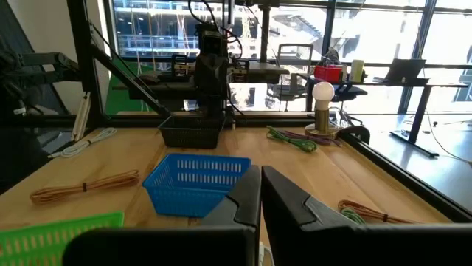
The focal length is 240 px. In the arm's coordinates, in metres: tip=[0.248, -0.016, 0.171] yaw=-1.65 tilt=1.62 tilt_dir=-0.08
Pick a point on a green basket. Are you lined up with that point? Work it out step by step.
Green basket: pixel (33, 244)
Going straight down, the gripper lands: below the image
Error right in the image ≈ -0.229 m
Error up in the image ≈ 0.105 m
Image right, in the arm's axes = (cos(yaw), sin(yaw)) = (cos(-1.65), sin(-1.65)) = (-0.079, -0.997)
Image up, in the arm's axes = (-sin(yaw), cos(yaw)) = (0.997, -0.079)
Move = error right · image right + error up · image up = -0.229 · (-0.079, -0.997) + 0.105 · (0.997, -0.079) = (0.123, 0.220) m
Goal = tip + move = (0.248, -0.016) + (0.123, 0.220) = (0.371, 0.204) m
Distance to move = √(0.123² + 0.220²) = 0.252 m
Lined up (within 0.02 m)? 0.252 ≥ 0.02, so no
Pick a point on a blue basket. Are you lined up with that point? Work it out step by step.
Blue basket: pixel (195, 171)
Going straight down, the gripper lands: below the image
Error right in the image ≈ -0.090 m
Error up in the image ≈ 0.300 m
Image right, in the arm's axes = (cos(yaw), sin(yaw)) = (cos(-1.65), sin(-1.65)) = (-0.079, -0.997)
Image up, in the arm's axes = (-sin(yaw), cos(yaw)) = (0.997, -0.079)
Move = error right · image right + error up · image up = -0.090 · (-0.079, -0.997) + 0.300 · (0.997, -0.079) = (0.306, 0.066) m
Goal = tip + move = (0.248, -0.016) + (0.306, 0.066) = (0.554, 0.050) m
Distance to move = √(0.306² + 0.066²) = 0.313 m
Lined up (within 0.02 m)? 0.313 ≥ 0.02, so no
